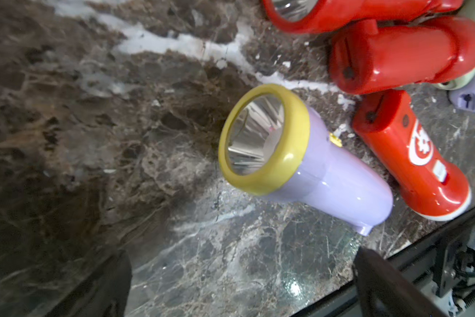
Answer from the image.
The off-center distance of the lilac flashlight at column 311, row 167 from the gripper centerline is 0.027 m to the right.
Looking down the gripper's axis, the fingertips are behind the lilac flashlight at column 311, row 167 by 0.016 m.
